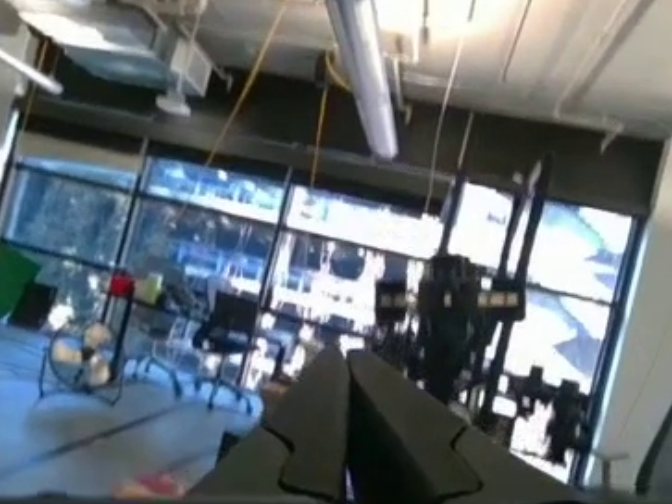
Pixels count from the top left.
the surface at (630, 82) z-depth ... 171.3 in.
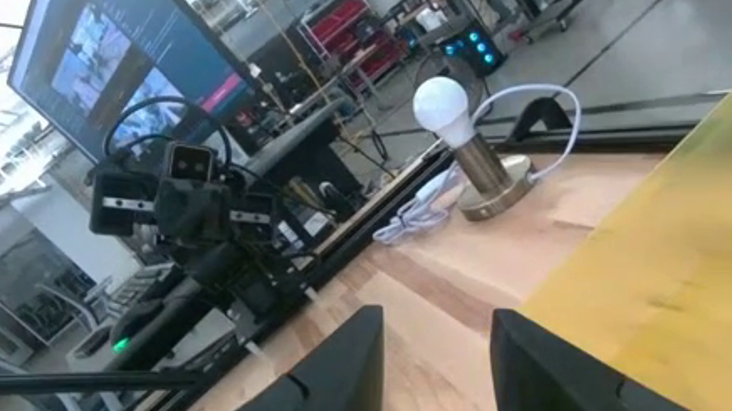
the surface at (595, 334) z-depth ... 12.3 in.
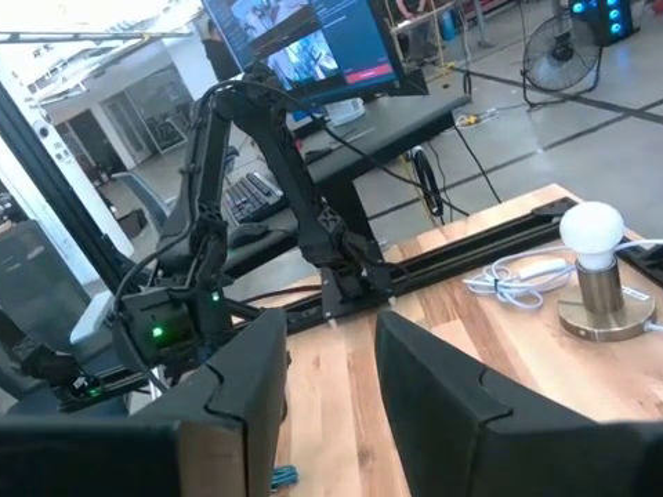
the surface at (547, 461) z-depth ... 1.9 in.
